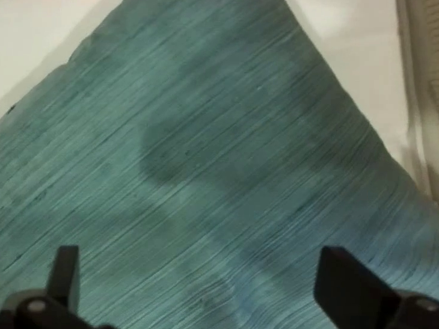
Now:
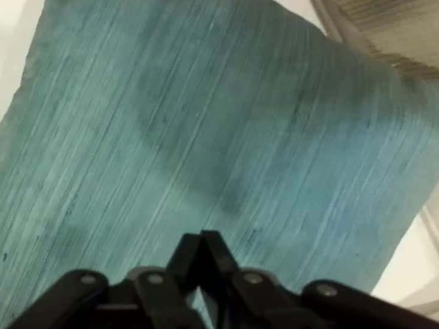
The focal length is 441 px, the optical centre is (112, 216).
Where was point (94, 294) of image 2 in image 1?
on the gripper
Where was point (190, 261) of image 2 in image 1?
on the gripper
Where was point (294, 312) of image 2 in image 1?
on the gripper
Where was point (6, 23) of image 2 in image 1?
out of view
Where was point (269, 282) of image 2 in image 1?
on the gripper
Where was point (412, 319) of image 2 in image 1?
on the gripper
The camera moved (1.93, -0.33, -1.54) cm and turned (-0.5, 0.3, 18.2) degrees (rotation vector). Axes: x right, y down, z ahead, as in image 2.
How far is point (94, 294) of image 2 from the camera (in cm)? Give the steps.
Same point in image 1: it moves with the camera, so can't triangulate
Depth by eye ≈ 11.7 cm
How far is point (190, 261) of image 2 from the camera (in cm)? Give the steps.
Same point in image 1: it moves with the camera, so can't triangulate
Depth by eye ≈ 14.3 cm
